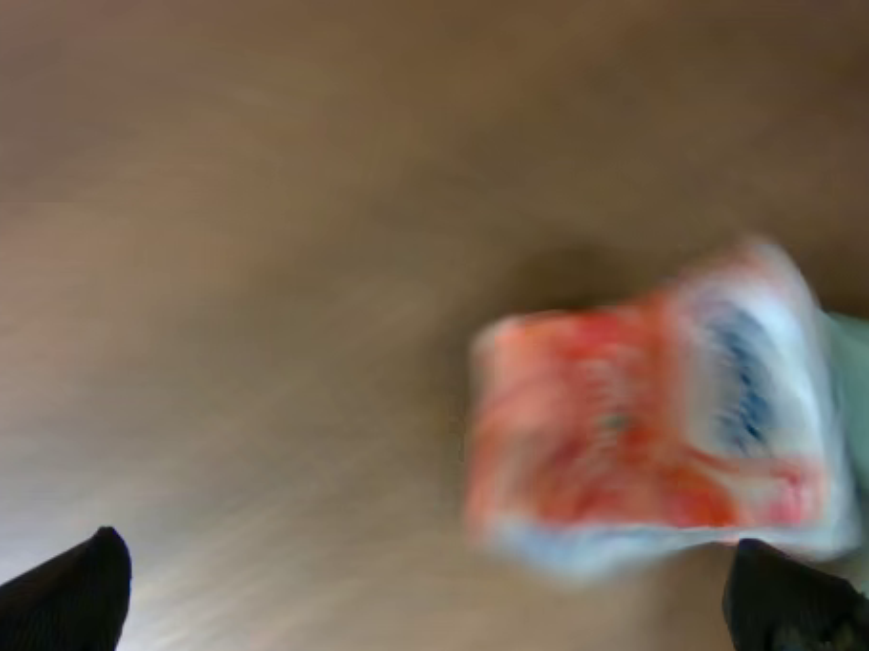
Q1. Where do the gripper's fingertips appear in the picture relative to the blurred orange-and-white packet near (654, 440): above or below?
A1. below

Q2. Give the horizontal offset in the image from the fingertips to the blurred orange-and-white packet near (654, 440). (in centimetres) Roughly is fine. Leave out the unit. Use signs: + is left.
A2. -6

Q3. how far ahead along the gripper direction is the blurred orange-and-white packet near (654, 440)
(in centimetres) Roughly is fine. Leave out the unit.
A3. 6

